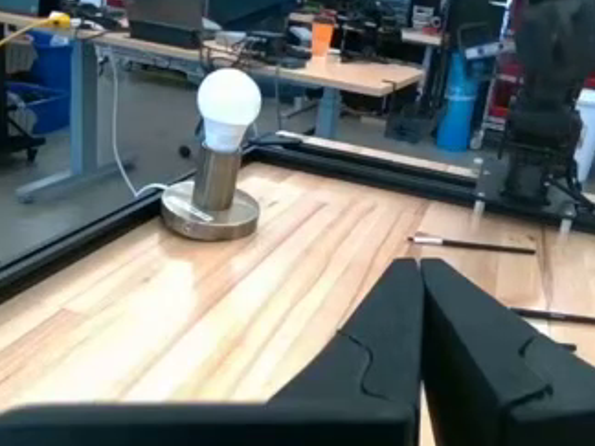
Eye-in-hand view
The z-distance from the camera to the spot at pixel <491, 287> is 54.3 centimeters.
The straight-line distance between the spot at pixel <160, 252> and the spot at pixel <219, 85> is 15.8 centimeters.
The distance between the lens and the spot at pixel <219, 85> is 54.6 centimeters.
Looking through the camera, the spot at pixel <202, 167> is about 58.0 centimeters away.
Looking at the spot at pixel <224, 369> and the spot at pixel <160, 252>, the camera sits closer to the spot at pixel <224, 369>.
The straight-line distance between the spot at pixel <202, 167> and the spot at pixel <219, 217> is 5.0 centimeters.
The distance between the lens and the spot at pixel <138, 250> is 54.0 centimeters.
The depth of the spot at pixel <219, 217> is 58.1 centimeters.
